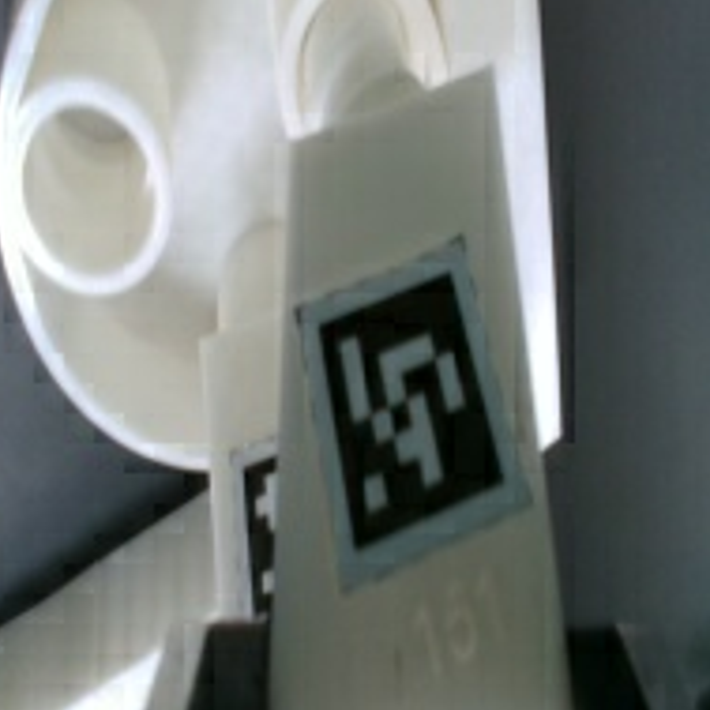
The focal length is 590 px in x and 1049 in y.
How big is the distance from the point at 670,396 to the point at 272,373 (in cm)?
20.5

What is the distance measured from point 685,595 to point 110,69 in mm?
380

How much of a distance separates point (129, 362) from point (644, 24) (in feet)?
0.52

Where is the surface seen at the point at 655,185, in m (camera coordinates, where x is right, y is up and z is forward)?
(0.105, 0.033, 0.205)

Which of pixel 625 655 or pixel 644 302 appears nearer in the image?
pixel 625 655

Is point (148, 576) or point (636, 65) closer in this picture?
point (636, 65)

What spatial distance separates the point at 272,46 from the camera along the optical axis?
14.5cm

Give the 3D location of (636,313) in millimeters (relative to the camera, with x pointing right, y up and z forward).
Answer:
(112, 9, 234)

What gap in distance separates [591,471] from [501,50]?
184mm

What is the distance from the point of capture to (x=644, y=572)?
0.34 meters

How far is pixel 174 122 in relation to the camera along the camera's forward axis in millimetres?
148

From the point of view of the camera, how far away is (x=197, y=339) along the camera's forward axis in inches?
6.86

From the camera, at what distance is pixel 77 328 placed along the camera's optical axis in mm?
153

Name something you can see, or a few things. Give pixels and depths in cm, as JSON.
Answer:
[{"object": "open round socket", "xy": [99, 178], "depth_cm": 14.5}]

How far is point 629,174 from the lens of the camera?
0.655ft

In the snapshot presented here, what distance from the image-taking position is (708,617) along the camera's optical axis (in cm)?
39.9

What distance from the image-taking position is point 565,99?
18.0 centimetres

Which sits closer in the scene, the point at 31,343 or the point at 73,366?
the point at 73,366
